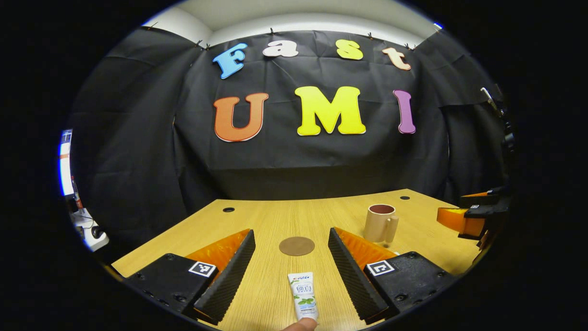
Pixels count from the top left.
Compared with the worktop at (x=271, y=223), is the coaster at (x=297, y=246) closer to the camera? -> yes
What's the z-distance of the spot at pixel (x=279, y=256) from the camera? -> 29.1 cm
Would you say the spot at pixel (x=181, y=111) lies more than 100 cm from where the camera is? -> no
